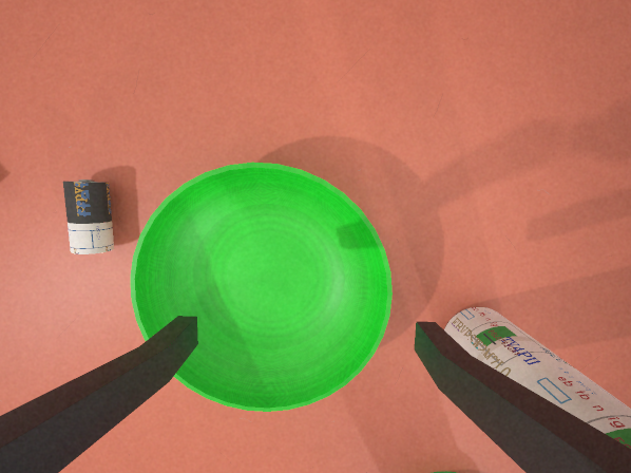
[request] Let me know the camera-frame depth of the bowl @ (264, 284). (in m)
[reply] 0.232 m
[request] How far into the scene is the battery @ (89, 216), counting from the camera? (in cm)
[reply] 20.2 cm
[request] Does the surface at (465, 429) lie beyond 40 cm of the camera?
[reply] No
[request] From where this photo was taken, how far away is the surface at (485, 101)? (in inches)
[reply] 8.3 in
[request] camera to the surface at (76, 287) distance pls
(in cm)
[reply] 23.7 cm
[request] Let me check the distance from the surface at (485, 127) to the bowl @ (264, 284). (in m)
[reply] 0.200 m
